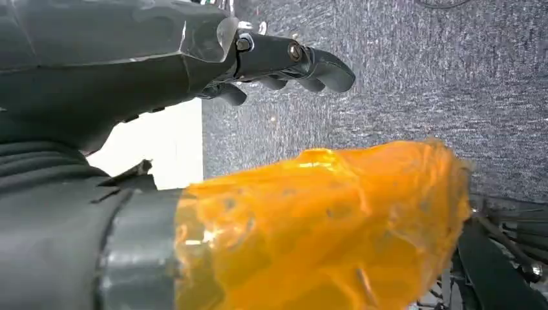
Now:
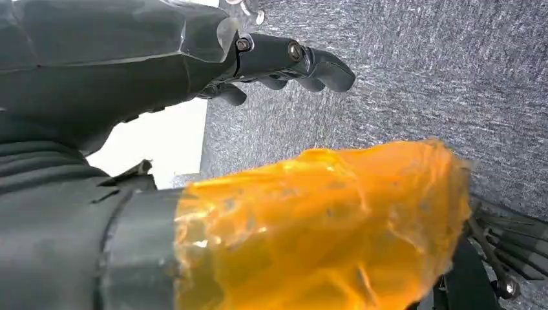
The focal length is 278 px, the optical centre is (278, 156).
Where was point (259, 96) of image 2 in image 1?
[251, 148]
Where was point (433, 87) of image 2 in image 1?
[408, 103]
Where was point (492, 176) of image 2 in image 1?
[487, 172]
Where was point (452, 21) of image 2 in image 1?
[407, 44]
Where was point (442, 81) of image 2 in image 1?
[415, 96]
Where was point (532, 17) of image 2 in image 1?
[473, 26]
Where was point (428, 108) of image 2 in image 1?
[409, 123]
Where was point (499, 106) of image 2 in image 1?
[472, 106]
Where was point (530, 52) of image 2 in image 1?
[482, 55]
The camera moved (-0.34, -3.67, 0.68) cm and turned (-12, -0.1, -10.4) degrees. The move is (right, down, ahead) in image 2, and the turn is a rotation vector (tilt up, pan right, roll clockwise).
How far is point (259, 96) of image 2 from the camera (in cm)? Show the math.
Match in image 1: (251, 148)
Lens distortion: small
With the camera's turn undone = (251, 148) rotated by (12, 0.1, 10.4) degrees = (258, 84)
Disparity in y = 84 - 96 = -12 px
Pixels from centre = 84 - 156 = -72 px
Depth = (focal length * move down - pixels from centre * move ahead) / disparity = (278 * (-3.67) - (-72) * 0.68) / (-12) = (-1020.26 - (-48.96)) / (-12) = -971.3 / (-12) = 80.9 cm
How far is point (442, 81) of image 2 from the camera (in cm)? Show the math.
Match in image 1: (415, 96)
Lens distortion: small
With the camera's turn undone = (415, 96) rotated by (12, 0.1, 10.4) degrees = (439, 60)
Disparity in y = 60 - 81 = -21 px
Pixels from centre = 60 - 156 = -96 px
Depth = (focal length * move down - pixels from centre * move ahead) / disparity = (278 * (-3.67) - (-96) * 0.68) / (-21) = (-1020.26 - (-65.28)) / (-21) = -954.98 / (-21) = 45.5 cm
